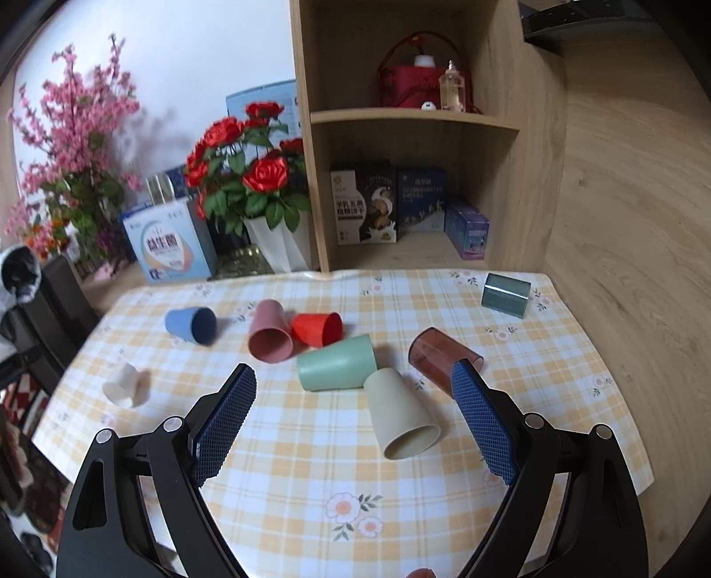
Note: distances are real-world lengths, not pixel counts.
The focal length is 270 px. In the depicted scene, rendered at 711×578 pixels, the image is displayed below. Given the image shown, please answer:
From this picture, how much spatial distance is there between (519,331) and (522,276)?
0.197m

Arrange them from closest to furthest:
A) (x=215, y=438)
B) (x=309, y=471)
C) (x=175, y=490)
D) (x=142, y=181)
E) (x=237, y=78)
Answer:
(x=175, y=490) < (x=215, y=438) < (x=309, y=471) < (x=237, y=78) < (x=142, y=181)

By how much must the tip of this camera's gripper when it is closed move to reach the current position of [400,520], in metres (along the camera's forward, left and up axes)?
(0.097, -0.054, -0.215)

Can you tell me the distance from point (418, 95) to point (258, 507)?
0.846m

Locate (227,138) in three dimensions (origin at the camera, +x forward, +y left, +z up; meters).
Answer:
(0.376, 0.209, 0.265)

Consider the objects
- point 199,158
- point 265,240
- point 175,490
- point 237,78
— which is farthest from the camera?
point 237,78

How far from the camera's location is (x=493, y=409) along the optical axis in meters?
0.076

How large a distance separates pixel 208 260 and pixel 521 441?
32.57 inches

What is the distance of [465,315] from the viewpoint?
49.4 centimetres

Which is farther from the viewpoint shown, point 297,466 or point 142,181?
point 142,181

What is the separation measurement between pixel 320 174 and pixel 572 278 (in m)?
0.592

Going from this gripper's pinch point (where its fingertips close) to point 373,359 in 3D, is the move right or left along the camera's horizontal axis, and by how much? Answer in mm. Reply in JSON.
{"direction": "right", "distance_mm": 28}

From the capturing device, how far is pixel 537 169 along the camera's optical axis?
443 mm

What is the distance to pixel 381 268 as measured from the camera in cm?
69.6

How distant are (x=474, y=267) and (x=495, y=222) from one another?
0.135 metres

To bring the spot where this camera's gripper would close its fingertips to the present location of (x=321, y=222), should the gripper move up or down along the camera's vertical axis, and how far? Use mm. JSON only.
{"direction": "up", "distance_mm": 184}

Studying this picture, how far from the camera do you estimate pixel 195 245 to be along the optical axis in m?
0.678

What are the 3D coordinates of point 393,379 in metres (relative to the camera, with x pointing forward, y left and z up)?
(0.329, -0.053, -0.105)

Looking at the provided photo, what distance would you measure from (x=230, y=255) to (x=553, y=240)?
932 mm

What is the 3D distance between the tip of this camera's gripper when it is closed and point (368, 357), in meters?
0.228

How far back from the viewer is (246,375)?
4.04 inches

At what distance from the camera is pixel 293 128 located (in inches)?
26.55

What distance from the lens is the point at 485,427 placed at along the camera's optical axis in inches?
3.06

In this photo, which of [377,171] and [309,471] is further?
[377,171]

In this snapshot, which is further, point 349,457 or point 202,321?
point 202,321

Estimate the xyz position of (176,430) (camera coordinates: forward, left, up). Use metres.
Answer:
(0.065, 0.054, -0.042)

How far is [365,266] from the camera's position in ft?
2.327
